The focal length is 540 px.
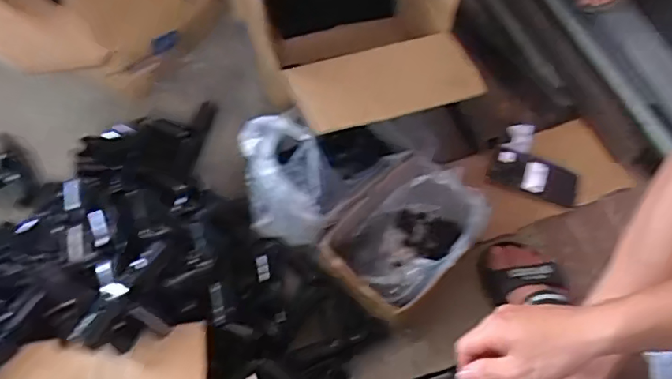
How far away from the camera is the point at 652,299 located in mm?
453

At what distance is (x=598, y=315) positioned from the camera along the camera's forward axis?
466mm

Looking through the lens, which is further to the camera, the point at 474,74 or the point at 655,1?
the point at 655,1

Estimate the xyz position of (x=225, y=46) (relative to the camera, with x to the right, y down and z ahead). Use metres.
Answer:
(-0.200, -0.260, 0.980)

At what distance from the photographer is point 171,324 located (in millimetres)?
616

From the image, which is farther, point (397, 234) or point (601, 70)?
point (601, 70)

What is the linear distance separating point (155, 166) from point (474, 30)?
65.3 centimetres

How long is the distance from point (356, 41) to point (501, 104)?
0.290 m

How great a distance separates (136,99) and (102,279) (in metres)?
0.403

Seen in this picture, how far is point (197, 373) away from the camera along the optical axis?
582 mm

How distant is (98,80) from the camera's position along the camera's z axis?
90.1cm

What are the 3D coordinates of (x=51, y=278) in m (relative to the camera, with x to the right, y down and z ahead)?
(-0.327, 0.102, 0.619)

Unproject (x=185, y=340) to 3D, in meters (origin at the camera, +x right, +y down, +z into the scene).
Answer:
(-0.165, 0.166, 0.593)

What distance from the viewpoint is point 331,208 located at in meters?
0.742

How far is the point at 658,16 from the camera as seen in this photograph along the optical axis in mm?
1004

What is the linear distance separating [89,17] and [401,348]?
2.573ft

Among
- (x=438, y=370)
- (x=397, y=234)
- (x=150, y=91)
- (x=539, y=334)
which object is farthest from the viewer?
(x=150, y=91)

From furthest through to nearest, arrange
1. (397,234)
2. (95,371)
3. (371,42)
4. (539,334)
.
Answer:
(371,42) → (397,234) → (95,371) → (539,334)

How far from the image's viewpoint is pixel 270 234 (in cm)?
78.4

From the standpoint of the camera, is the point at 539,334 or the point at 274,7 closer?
the point at 539,334

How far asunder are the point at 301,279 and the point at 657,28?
2.657ft

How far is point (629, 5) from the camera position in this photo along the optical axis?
38.58 inches

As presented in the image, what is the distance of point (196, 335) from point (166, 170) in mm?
324
